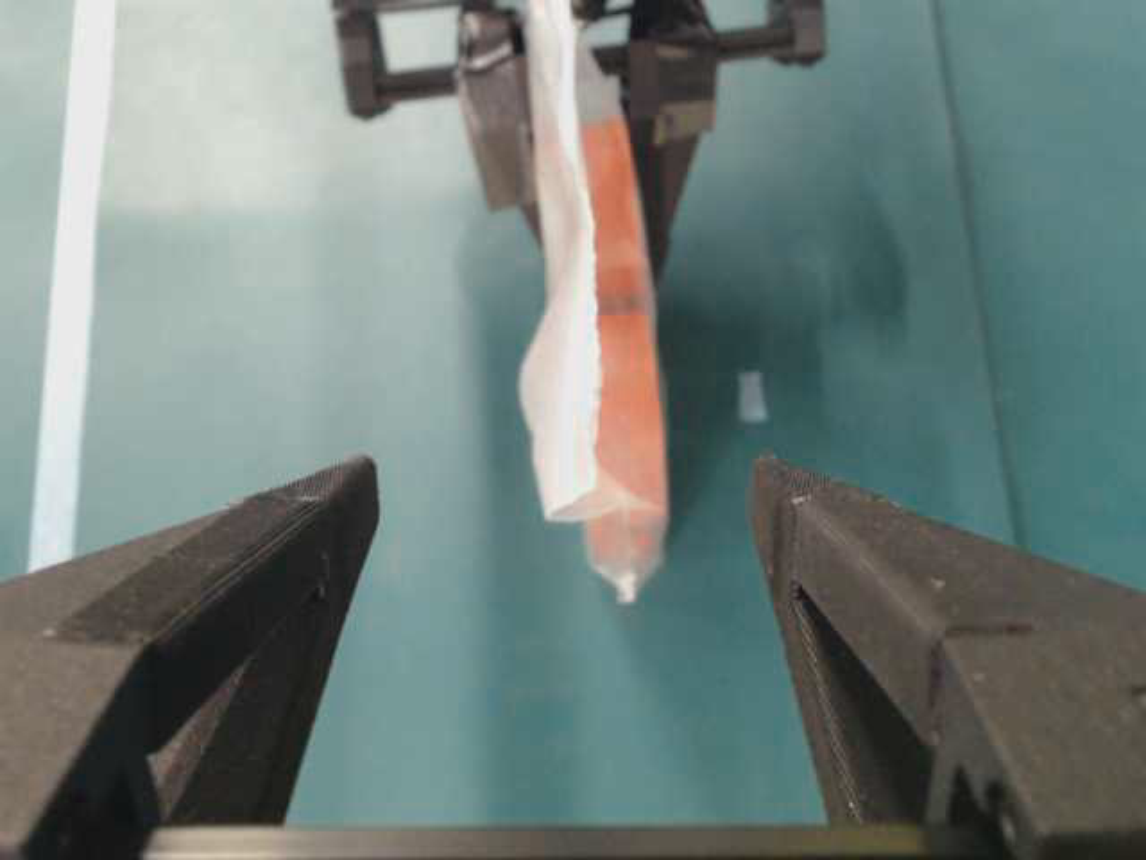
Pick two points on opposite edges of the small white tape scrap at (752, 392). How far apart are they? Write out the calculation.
True size ≈ 2.0 cm
Edge pixels: (752, 371), (752, 423)
Size in pixels = 423 - 371 = 52 px
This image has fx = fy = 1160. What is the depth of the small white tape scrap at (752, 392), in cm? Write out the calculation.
Depth = focal length × true size / size in pixels = 1160 × 2.0 / 52 = 44.6 cm
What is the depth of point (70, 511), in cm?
43.1
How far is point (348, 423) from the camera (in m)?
0.432
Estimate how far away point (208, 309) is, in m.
0.449
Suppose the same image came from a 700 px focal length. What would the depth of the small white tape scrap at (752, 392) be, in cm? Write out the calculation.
Depth = focal length × true size / size in pixels = 700 × 2.0 / 52 = 26.9 cm
